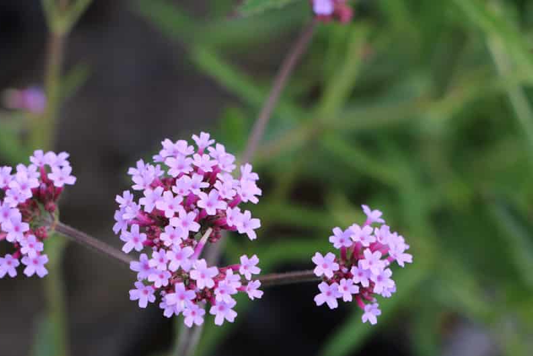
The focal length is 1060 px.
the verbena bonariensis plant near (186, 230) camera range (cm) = 19.4
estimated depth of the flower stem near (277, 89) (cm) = 23.7
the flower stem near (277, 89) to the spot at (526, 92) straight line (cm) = 6.9
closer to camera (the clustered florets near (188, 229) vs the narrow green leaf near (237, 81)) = clustered florets
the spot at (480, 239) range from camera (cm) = 32.8
